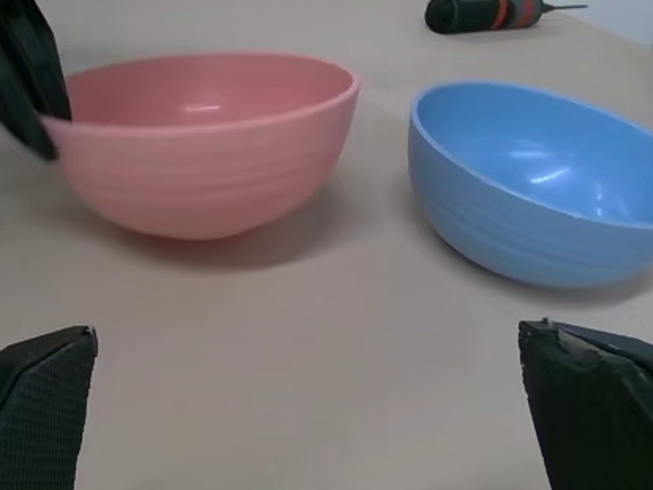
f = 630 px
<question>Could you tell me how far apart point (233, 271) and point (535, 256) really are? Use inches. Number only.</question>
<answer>4.8</answer>
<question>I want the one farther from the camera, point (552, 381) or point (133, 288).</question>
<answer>point (133, 288)</answer>
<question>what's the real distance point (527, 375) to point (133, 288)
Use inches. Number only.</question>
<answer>6.8</answer>
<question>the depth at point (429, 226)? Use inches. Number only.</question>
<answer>12.6</answer>
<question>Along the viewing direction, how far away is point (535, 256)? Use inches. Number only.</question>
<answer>10.1</answer>
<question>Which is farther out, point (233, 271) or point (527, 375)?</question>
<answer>point (233, 271)</answer>
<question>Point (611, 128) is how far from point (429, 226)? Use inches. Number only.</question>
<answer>4.3</answer>
